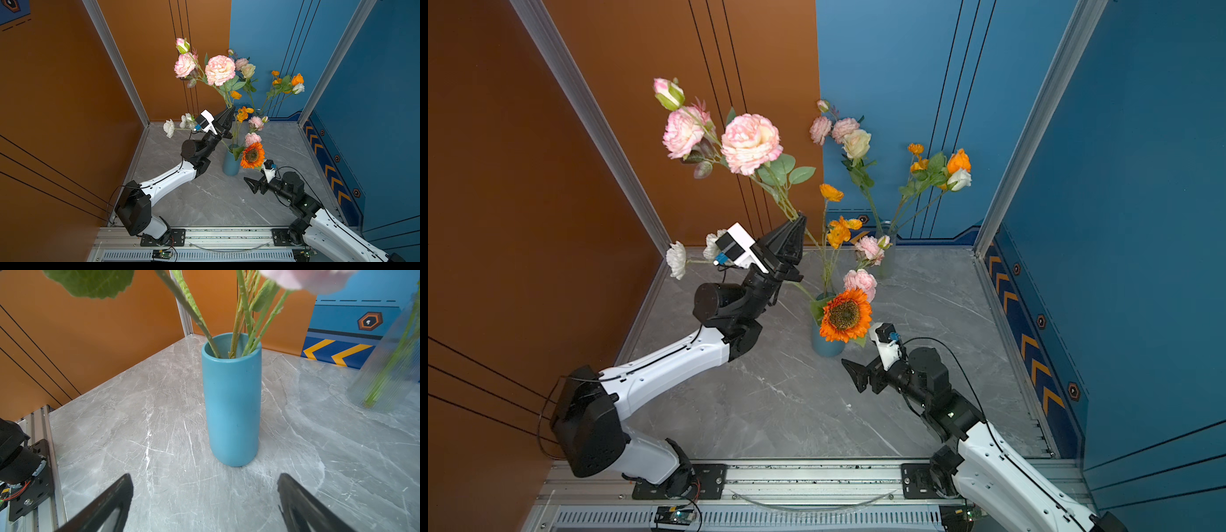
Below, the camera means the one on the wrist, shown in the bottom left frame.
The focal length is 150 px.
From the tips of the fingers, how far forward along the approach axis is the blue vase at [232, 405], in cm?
approx. 9.9 cm
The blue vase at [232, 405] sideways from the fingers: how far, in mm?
37 mm right
